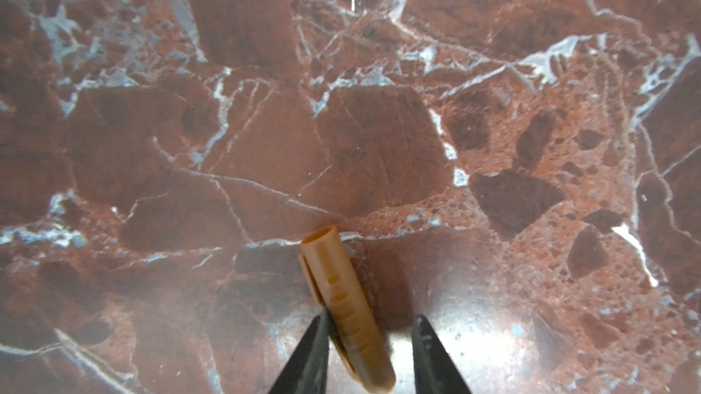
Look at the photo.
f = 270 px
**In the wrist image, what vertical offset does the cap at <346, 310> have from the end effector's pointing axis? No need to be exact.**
up by 1 cm

